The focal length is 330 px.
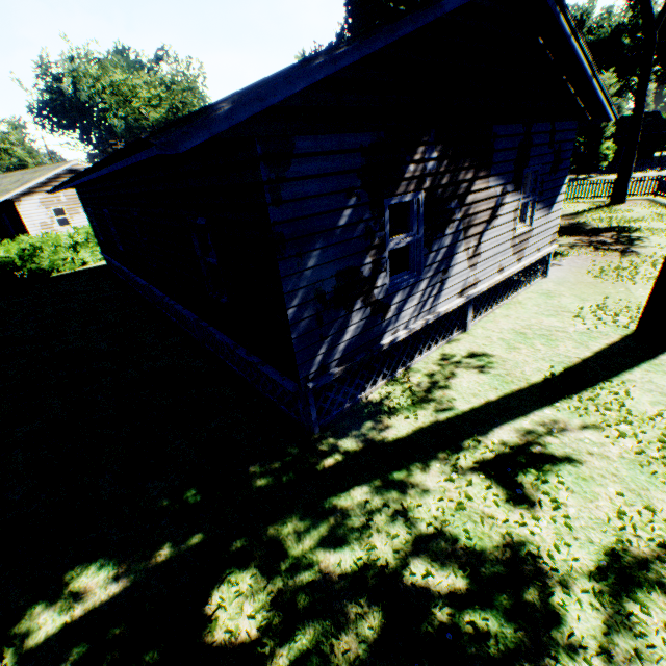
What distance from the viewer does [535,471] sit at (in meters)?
4.67

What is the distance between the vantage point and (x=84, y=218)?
1113 inches

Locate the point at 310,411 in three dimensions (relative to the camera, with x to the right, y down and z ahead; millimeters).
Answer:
(-374, 1313, 5566)

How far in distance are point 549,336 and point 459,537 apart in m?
5.75

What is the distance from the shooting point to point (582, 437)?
16.8 ft

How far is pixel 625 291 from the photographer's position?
953cm

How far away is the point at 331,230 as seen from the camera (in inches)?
188

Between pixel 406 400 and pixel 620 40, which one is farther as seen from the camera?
pixel 620 40

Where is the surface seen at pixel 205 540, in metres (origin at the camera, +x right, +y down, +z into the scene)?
(-1.65, 2.68, 4.30)

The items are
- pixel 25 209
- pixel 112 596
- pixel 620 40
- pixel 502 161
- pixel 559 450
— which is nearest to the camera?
pixel 112 596

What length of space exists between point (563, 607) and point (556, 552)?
588mm

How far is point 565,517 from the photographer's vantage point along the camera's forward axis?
160 inches

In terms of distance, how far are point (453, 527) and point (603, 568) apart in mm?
1487

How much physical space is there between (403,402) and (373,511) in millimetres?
2313

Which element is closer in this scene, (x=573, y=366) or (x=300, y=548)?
(x=300, y=548)

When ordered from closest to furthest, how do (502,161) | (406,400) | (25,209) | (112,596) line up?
(112,596) → (406,400) → (502,161) → (25,209)

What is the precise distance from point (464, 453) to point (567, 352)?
4015 mm

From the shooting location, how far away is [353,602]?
3.53 metres

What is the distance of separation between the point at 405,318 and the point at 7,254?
22661mm

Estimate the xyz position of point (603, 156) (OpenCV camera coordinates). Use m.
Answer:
(27.19, -17.76, 33.53)

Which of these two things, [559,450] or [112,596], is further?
[559,450]

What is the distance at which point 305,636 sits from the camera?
130 inches

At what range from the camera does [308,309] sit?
4906mm
